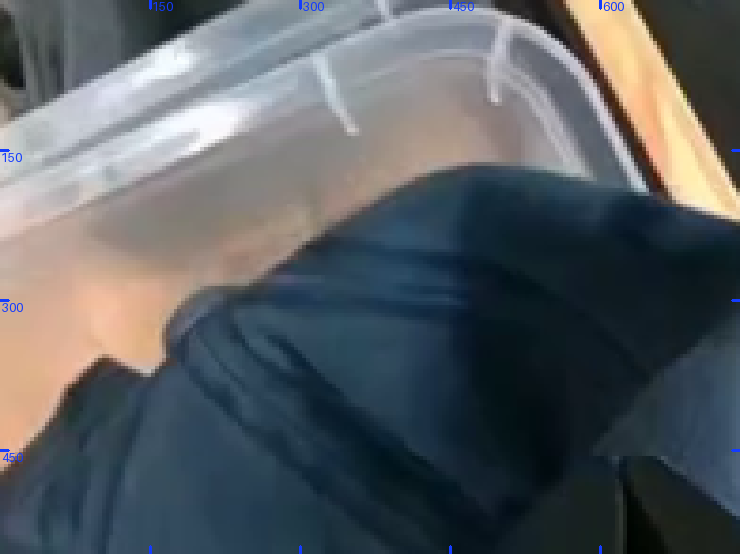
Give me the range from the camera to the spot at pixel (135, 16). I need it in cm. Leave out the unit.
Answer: 30.8
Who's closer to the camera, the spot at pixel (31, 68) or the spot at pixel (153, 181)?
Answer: spot at pixel (153, 181)
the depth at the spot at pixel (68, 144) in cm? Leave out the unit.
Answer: 22.3
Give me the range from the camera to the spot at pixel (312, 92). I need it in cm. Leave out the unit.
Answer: 22.6
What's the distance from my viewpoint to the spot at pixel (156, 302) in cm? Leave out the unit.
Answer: 37.1
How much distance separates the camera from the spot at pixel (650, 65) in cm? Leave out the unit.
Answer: 35.7
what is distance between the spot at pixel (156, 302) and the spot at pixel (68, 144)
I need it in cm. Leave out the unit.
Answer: 15.3
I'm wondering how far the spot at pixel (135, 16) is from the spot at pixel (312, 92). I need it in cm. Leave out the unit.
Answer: 10.5
